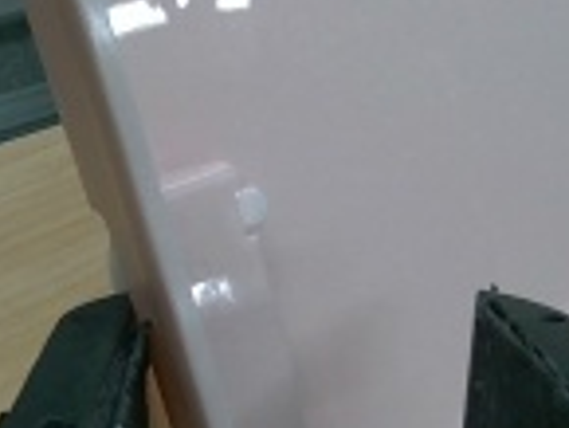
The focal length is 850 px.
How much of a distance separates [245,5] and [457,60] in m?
0.053

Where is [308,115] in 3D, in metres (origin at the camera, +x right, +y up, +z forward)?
(0.004, 0.017, 0.155)

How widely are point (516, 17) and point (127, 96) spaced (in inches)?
4.73

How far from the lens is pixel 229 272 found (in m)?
0.131

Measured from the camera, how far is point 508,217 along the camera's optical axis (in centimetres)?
18.4

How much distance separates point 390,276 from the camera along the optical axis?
6.56 inches

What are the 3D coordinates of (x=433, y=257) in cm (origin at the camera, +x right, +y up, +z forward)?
(2.9, -0.9, 17.3)

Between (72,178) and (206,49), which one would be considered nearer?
(206,49)

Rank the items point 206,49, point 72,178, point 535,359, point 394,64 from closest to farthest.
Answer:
point 535,359, point 206,49, point 394,64, point 72,178

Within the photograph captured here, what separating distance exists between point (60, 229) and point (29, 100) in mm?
1063

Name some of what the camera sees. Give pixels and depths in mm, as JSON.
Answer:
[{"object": "lid", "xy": [484, 96], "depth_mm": 182}]

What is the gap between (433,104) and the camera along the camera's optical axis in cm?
17.5

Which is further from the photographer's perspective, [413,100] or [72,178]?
[72,178]

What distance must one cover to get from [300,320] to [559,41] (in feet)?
0.293

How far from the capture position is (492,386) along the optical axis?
96mm

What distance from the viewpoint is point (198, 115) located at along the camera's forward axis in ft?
0.446

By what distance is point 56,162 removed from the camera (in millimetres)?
373

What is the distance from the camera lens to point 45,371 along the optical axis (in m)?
0.082
